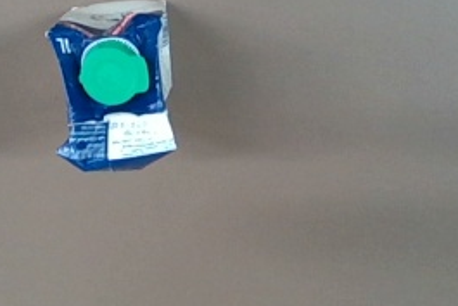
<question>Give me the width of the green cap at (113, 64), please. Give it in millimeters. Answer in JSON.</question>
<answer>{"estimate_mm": 33}</answer>
